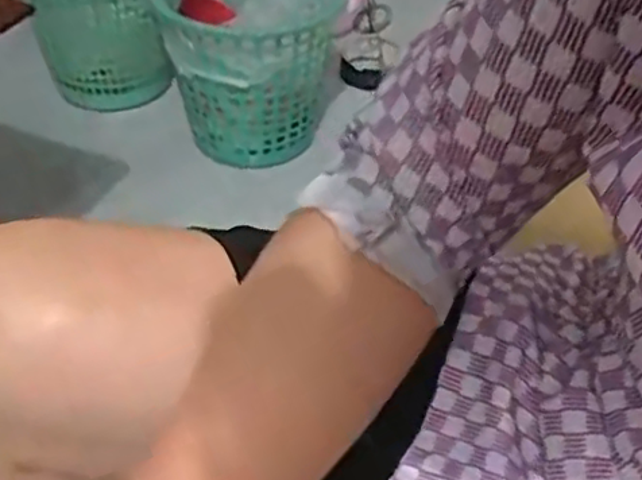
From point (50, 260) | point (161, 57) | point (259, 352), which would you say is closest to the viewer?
point (259, 352)

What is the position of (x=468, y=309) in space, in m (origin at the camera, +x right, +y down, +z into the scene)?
(0.074, 0.035, 0.386)

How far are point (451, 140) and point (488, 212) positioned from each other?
0.129ft

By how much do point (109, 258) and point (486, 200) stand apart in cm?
17.0

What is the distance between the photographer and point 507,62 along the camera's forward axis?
0.884 feet

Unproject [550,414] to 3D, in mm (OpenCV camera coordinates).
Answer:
(102, 77, 340)

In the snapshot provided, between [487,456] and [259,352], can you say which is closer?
[259,352]

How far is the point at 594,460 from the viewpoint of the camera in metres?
0.318

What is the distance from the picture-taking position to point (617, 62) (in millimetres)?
249

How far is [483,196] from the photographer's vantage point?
1.014ft

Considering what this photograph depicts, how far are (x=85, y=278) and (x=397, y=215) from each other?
5.55 inches

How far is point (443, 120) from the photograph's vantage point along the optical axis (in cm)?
29.6

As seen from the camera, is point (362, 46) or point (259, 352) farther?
point (362, 46)

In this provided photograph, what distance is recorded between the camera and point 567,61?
0.849 ft

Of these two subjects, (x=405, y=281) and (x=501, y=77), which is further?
(x=405, y=281)

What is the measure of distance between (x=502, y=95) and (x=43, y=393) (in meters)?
0.227

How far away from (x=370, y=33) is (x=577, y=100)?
0.973 m

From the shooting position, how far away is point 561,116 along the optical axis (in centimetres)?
27.3

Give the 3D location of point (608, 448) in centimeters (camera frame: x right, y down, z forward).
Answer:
(12.0, 8.6, 31.7)

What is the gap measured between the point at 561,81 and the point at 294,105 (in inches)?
31.40

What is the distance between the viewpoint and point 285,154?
1097 millimetres

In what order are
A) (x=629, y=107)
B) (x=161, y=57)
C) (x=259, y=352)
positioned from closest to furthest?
1. (x=629, y=107)
2. (x=259, y=352)
3. (x=161, y=57)

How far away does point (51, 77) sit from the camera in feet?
3.521
